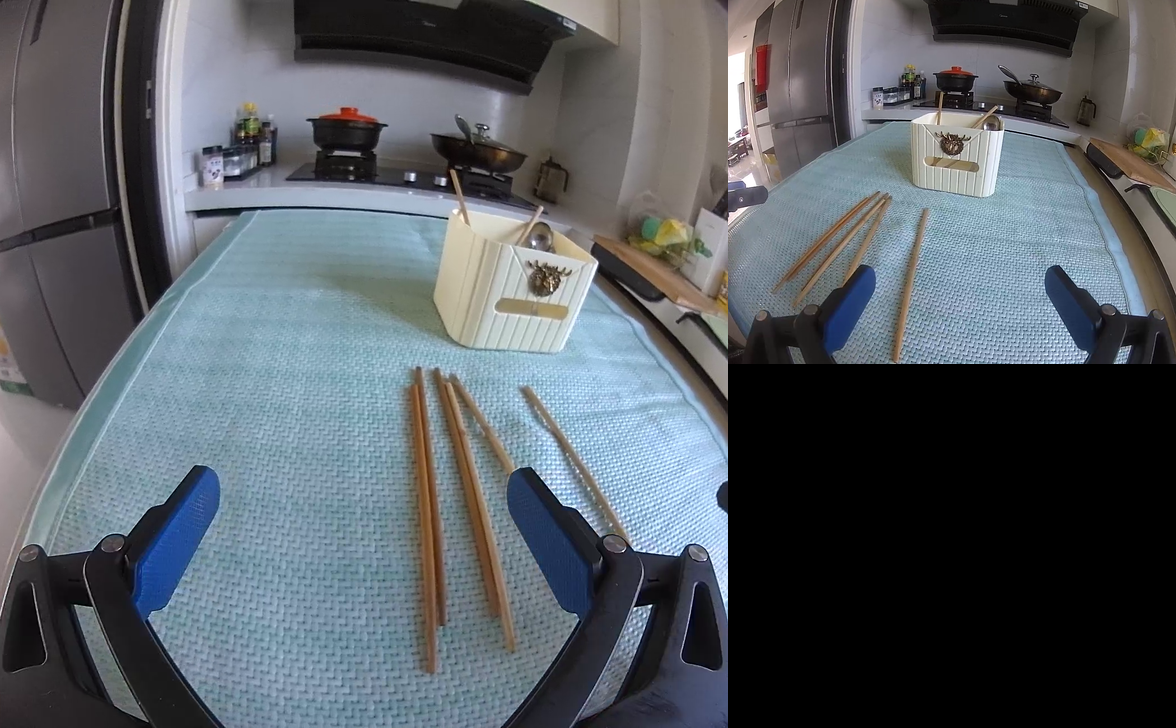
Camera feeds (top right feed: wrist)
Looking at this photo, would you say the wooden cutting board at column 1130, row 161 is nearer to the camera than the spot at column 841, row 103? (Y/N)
Y
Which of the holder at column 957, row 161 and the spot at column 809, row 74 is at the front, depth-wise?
Pretty sure it's the holder at column 957, row 161.
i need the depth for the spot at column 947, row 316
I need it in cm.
Looks like 17.2cm.
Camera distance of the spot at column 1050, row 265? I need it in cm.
Around 23.0cm.
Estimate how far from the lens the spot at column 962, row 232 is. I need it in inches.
11.4in, roughly.
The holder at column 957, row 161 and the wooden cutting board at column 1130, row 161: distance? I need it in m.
~0.516m
